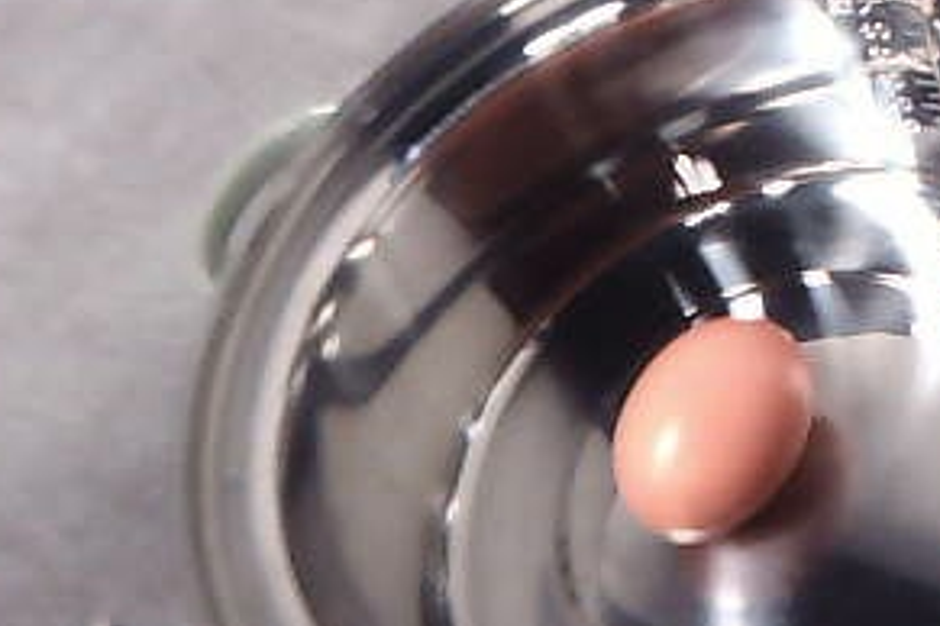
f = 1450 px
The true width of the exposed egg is 0.044 m.
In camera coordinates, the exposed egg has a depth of 0.335 m.
